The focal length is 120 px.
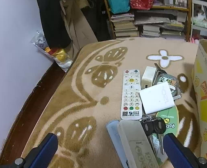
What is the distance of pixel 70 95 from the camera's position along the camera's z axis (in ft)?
1.173

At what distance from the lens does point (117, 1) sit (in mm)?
801

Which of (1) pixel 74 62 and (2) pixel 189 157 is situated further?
(1) pixel 74 62

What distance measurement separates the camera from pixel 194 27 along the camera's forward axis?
2.463ft

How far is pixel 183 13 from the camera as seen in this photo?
0.776 metres

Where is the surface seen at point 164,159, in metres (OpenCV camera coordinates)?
(0.107, 0.131, 0.170)

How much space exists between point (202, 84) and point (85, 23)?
97.7cm

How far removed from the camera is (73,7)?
2.775 ft

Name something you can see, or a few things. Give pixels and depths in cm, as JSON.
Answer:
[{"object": "white card box", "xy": [158, 98], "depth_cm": 22.3}, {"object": "white TV remote", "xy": [131, 94], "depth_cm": 26.5}, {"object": "white charger", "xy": [149, 77], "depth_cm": 25.3}, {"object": "beige remote", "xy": [140, 149], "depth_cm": 17.4}, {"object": "bookshelf", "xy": [166, 7], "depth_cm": 76.4}]

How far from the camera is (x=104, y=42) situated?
0.536 m

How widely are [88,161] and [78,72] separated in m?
0.302

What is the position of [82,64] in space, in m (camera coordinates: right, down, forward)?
(-0.078, -0.073, 0.459)

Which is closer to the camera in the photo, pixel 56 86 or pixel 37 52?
pixel 37 52

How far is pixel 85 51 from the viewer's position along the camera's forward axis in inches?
20.71

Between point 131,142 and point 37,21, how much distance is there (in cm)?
117.5

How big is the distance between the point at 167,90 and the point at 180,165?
17.5 centimetres

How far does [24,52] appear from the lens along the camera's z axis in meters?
0.886

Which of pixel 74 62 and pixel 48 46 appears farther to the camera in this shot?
pixel 48 46
